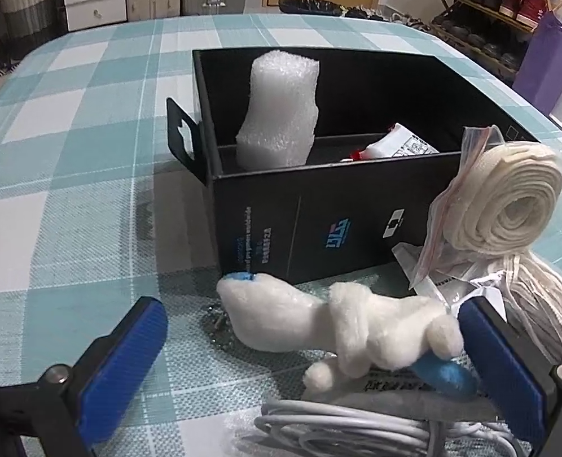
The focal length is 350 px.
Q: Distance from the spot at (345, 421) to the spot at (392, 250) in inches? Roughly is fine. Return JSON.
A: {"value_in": 4}
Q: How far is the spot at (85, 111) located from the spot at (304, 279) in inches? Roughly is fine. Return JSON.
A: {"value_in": 9}
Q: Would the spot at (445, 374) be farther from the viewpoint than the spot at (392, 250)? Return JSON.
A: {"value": false}
